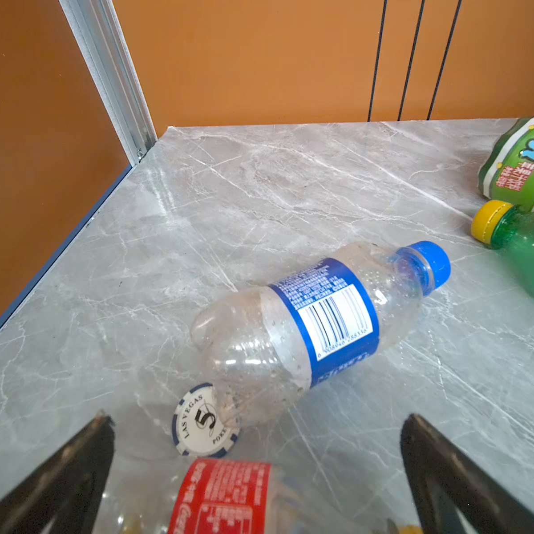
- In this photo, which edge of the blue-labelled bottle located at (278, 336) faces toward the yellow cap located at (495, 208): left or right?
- Right
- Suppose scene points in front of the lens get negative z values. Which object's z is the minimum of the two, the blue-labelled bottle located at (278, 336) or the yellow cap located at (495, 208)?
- The yellow cap
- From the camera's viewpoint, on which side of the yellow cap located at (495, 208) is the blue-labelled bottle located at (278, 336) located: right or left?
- Left
